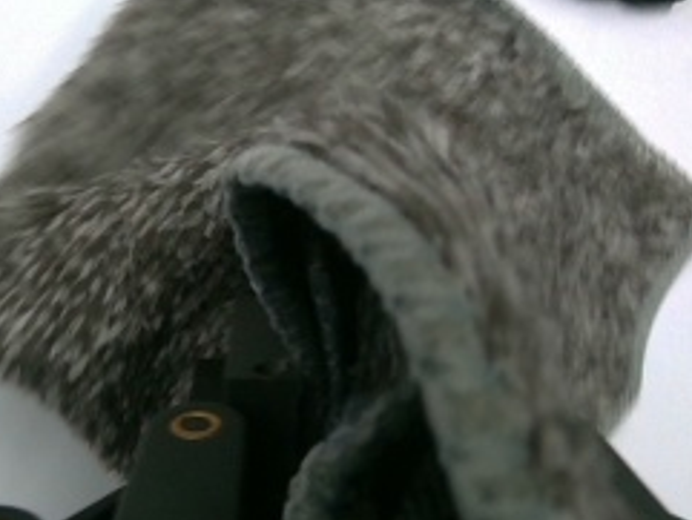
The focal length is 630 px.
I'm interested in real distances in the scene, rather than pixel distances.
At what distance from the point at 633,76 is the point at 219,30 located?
12.2cm

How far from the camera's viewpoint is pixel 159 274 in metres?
0.108

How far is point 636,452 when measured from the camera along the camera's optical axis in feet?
0.545

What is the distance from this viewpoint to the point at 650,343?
175 millimetres

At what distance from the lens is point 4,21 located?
163 millimetres

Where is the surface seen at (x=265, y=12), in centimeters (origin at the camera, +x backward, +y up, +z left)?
(-16.5, 6.5, 2.2)

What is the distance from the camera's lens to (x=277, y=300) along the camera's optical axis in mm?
91

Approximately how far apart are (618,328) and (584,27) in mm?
92

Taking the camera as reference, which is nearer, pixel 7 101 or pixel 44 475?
pixel 44 475

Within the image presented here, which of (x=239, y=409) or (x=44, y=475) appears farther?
(x=44, y=475)

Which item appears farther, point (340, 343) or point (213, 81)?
point (213, 81)

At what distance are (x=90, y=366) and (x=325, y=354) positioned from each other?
0.137 ft

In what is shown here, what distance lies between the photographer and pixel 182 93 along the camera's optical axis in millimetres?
146

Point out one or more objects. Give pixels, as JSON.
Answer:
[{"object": "cloth", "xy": [417, 199]}]

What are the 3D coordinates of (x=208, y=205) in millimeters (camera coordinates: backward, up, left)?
(-113, 10, 25)

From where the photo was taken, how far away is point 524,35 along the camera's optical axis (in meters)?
0.185

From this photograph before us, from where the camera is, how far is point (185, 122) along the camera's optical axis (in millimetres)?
143

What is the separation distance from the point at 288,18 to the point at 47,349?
108 mm
